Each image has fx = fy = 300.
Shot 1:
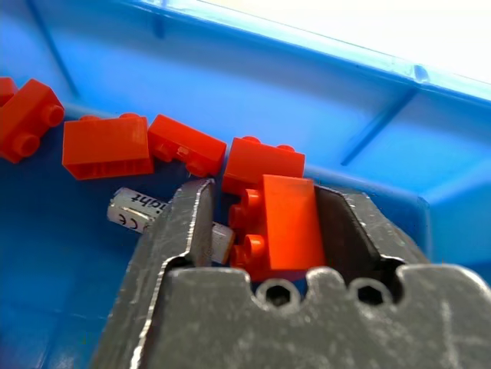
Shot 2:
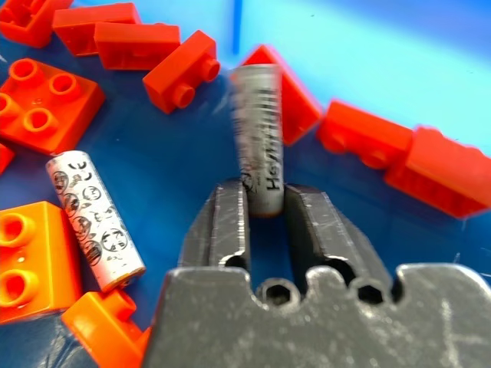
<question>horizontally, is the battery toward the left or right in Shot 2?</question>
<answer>Left</answer>
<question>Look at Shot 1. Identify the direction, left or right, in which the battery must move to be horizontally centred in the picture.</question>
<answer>Right</answer>
